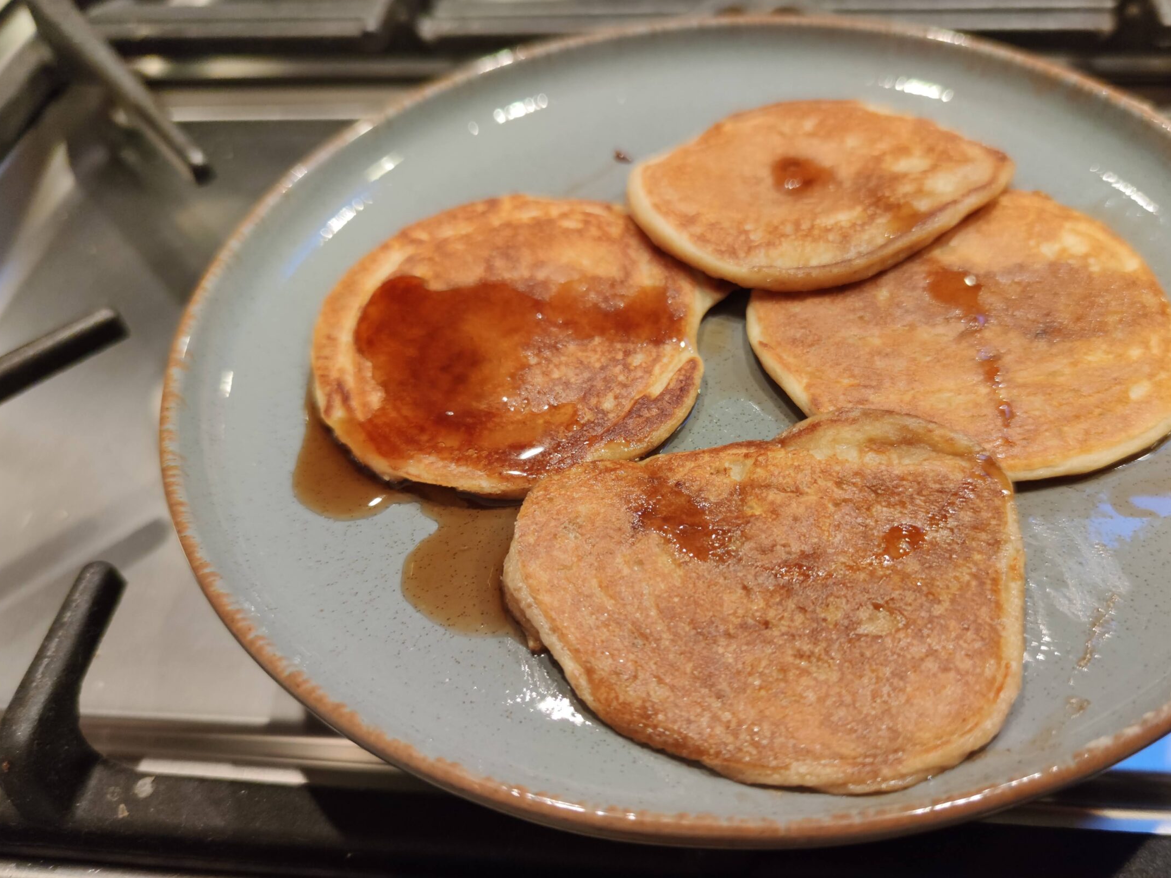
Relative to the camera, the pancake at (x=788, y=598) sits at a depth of 0.210 m.
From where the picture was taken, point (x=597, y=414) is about 0.247 m away.
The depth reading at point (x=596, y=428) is 0.244 m.
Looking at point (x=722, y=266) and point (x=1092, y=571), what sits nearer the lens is point (x=1092, y=571).
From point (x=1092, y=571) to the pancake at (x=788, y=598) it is 0.069 m.
